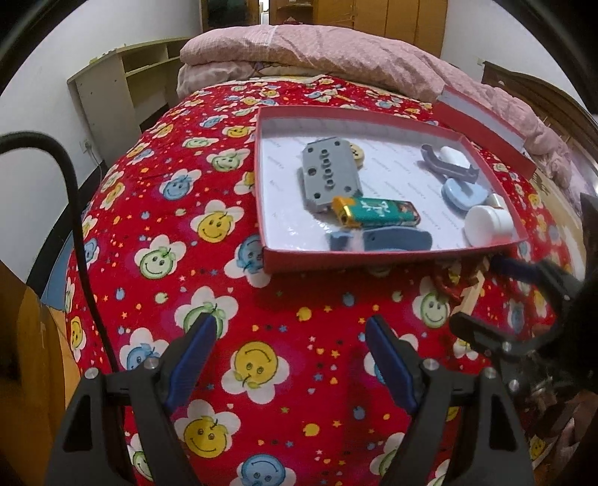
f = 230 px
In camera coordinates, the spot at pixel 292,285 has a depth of 14.8 cm.
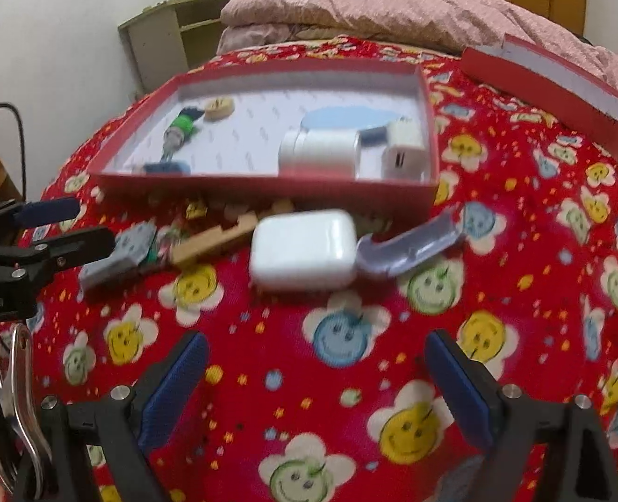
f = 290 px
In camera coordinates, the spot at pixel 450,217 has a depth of 15.1 cm.
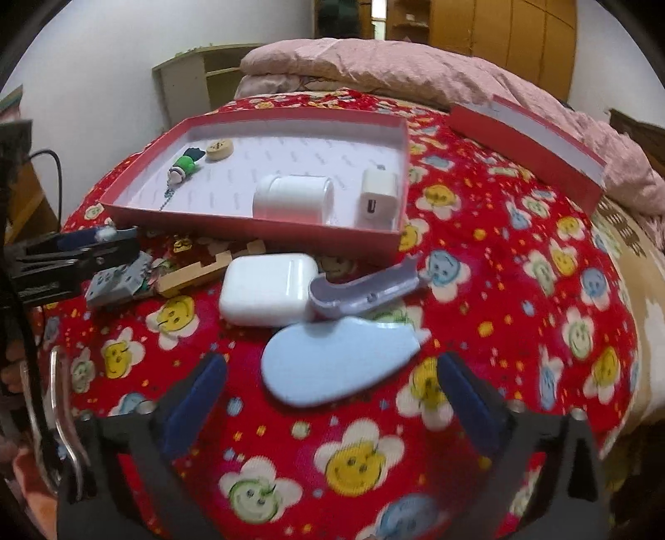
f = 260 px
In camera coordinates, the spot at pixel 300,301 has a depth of 12.5 cm.
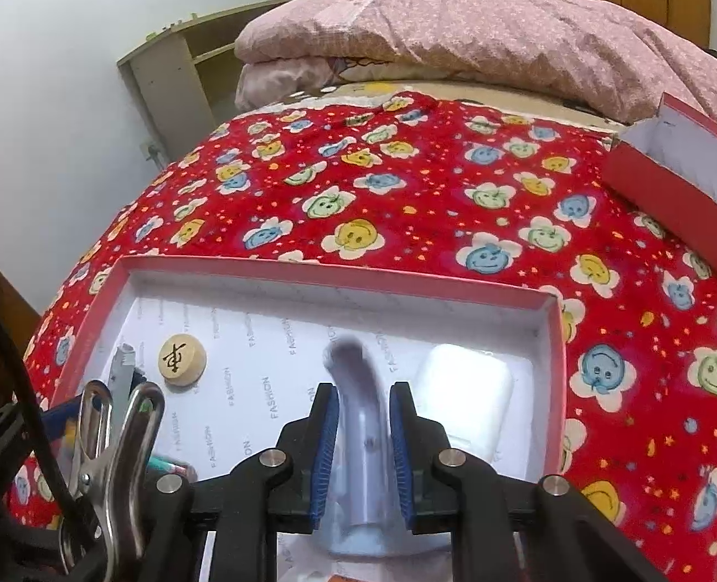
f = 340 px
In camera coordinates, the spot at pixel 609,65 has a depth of 33.8 cm.
